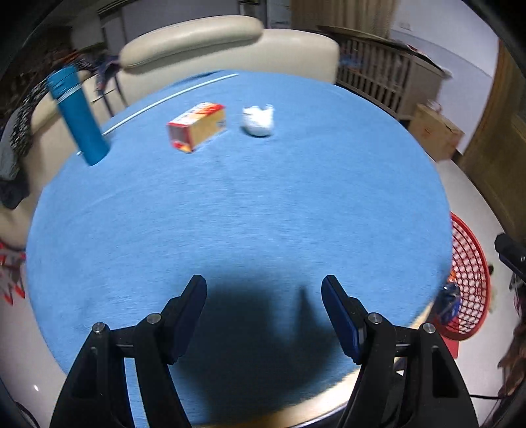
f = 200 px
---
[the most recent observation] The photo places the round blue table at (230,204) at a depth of 0.218m.
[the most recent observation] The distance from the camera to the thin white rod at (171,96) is 0.456m.
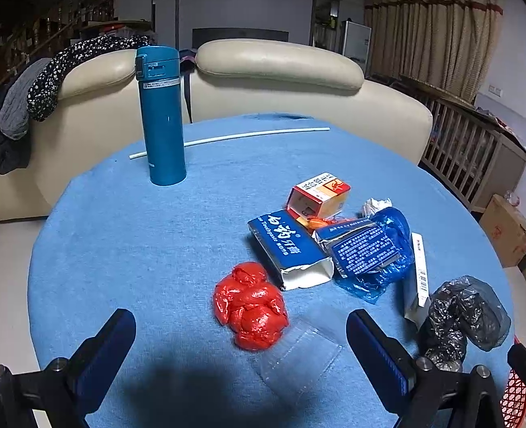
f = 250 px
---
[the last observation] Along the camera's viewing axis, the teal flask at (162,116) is 0.316m out.
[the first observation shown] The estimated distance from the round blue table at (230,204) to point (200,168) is 0.082m.
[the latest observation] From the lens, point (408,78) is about 1.893m away.
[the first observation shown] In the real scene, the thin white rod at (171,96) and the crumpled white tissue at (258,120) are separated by 0.391m, point to point.
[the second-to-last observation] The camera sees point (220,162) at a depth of 0.260m.
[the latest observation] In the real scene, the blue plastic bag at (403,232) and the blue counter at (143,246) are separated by 0.313m, point to point.
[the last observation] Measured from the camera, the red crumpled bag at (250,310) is 0.185m away.
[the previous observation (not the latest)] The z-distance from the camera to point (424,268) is 0.165m.
